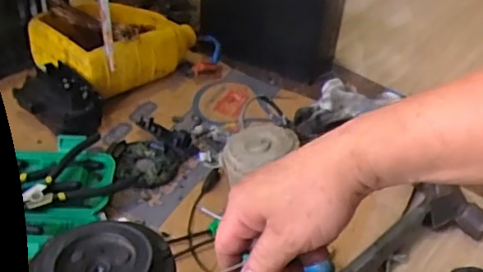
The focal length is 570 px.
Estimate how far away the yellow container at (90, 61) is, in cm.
90.0
